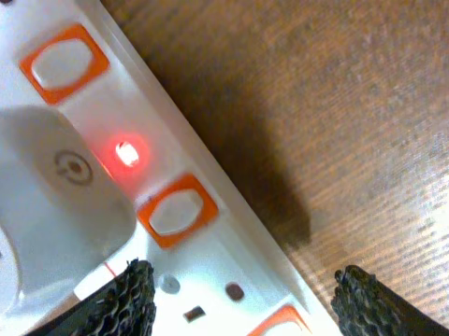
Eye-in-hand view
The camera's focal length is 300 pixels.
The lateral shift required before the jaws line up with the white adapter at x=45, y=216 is 0.04 m to the left.
